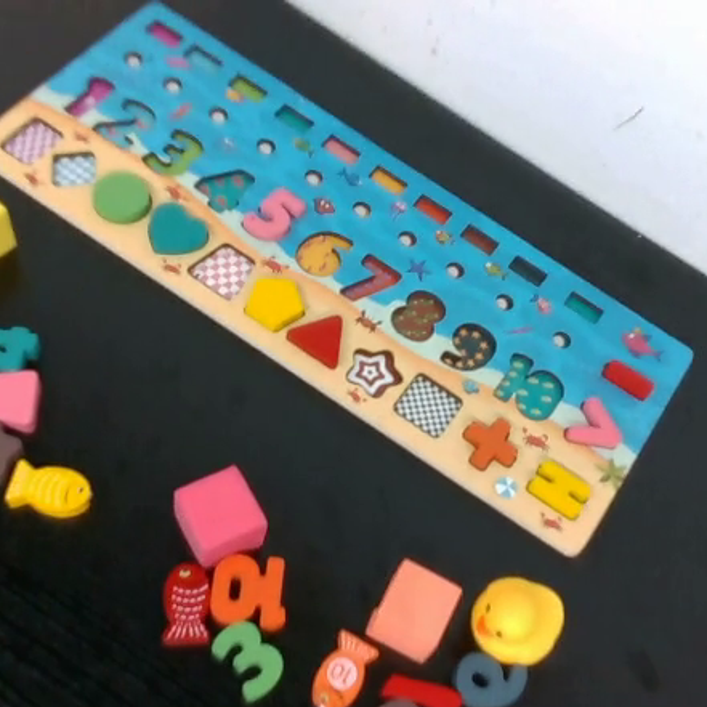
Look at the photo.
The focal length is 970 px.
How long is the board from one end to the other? 462 mm
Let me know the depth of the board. 665 mm
